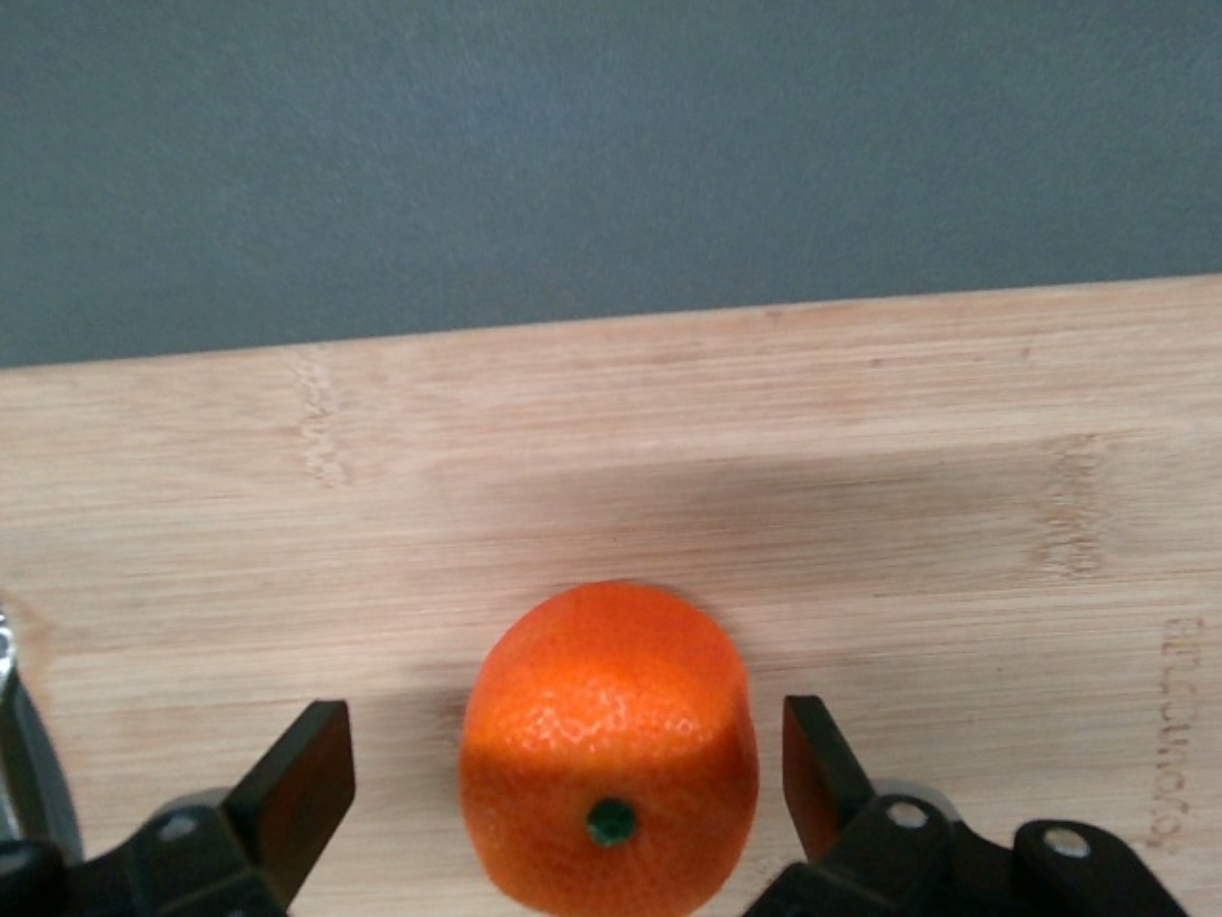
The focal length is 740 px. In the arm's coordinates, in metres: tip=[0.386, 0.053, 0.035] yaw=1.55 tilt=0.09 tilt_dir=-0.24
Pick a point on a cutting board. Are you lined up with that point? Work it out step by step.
Cutting board: at (940, 507)
Where the gripper would land: (570, 746)
Gap right in the picture: about 0.090 m
Gap up in the picture: about 0.047 m
Picture right, in the arm's axes = (cos(yaw), sin(yaw)) = (cos(1.55), sin(1.55)) = (0.021, 1.000)
Picture up, in the arm's axes = (-sin(yaw), cos(yaw)) = (-1.000, 0.021)
Move = gap right * picture right + gap up * picture up = 0.090 * (0.021, 1.000) + 0.047 * (-1.000, 0.021) = (-0.045, 0.091) m
Goal = tip + move = (0.386, 0.053) + (-0.045, 0.091) = (0.341, 0.144) m
Length of the move = sqrt((-0.045)^2 + 0.091^2) = 0.102 m
Lined up (within 0.02 m)? 0.102 >= 0.02, so no
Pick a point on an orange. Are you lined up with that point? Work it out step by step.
Orange: at (608, 765)
Where the gripper would land: (570, 746)
Gap right in the picture: about 0.010 m
Gap up in the picture: about 0.012 m, ignoring height (the point only appears below the landing spot because of the viewpoint)
Picture right, in the arm's axes = (cos(yaw), sin(yaw)) = (cos(1.55), sin(1.55)) = (0.021, 1.000)
Picture up, in the arm's axes = (-sin(yaw), cos(yaw)) = (-1.000, 0.021)
Move = gap right * picture right + gap up * picture up = 0.010 * (0.021, 1.000) + 0.012 * (-1.000, 0.021) = (-0.012, 0.010) m
Goal = tip + move = (0.386, 0.053) + (-0.012, 0.010) = (0.374, 0.063) m
Length of the move = sqrt((-0.012)^2 + 0.010^2) = 0.016 m
Lined up (within 0.02 m)? 0.016 < 0.02, so yes
